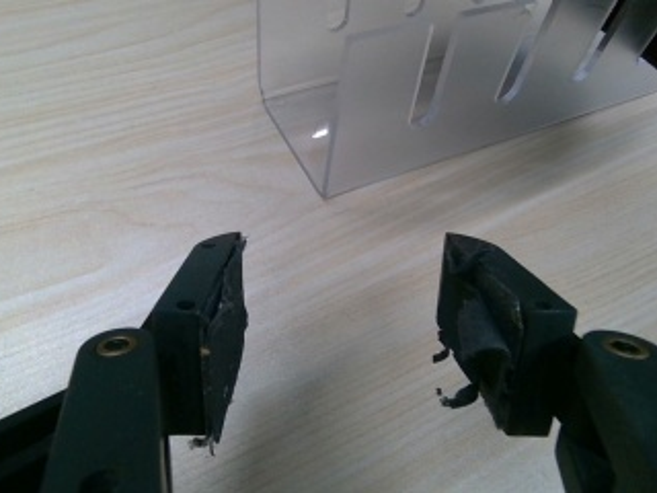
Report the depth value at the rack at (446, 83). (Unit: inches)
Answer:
Estimated at 6.0 in.
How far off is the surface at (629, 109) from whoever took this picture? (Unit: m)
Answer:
Depth: 0.229 m.
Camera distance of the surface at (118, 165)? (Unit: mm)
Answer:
The surface at (118, 165) sits about 174 mm away.
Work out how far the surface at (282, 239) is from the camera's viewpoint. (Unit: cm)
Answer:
16.2 cm.
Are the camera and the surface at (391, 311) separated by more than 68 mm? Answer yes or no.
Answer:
yes
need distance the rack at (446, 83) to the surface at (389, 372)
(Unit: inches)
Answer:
Estimated: 3.8 in.
